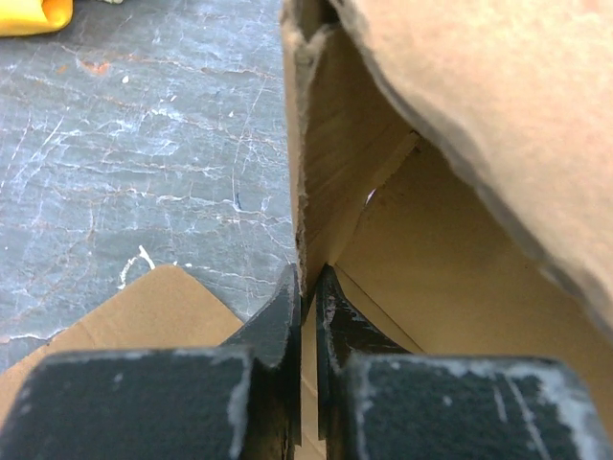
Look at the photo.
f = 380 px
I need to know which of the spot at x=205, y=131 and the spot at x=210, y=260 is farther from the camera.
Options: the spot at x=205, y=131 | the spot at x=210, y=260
the spot at x=205, y=131
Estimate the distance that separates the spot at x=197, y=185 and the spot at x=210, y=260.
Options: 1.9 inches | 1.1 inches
1.9 inches
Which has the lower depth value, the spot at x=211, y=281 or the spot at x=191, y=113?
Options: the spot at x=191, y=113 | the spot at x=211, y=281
the spot at x=211, y=281
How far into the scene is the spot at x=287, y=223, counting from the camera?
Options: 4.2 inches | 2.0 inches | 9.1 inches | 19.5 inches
9.1 inches
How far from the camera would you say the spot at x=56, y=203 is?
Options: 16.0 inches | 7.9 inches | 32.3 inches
7.9 inches
